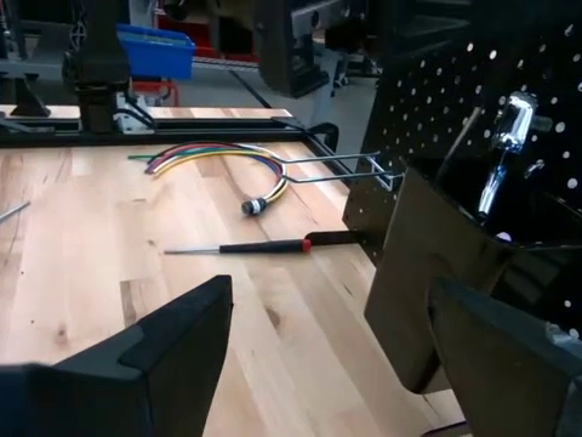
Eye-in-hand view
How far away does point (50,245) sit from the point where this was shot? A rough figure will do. ~0.42 m
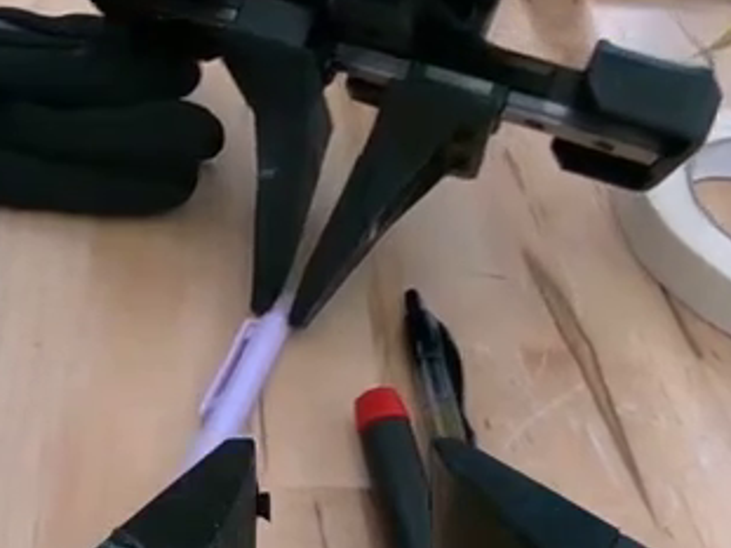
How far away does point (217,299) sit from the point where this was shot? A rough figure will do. ~0.23 m
